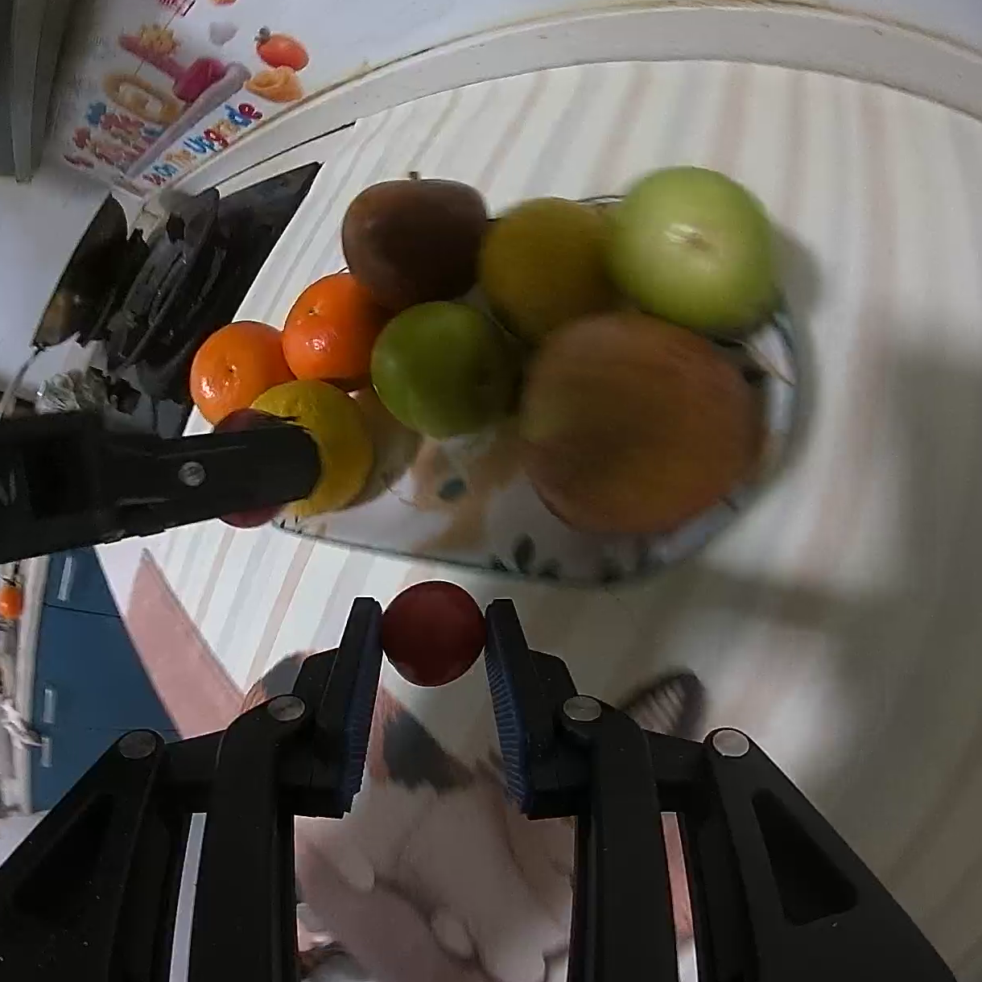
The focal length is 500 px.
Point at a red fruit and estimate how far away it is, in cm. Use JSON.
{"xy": [432, 628], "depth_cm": 11.3}
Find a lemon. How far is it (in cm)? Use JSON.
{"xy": [315, 406], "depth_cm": 20.6}
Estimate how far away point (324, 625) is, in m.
0.250
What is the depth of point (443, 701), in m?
0.198
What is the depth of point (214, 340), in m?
0.246
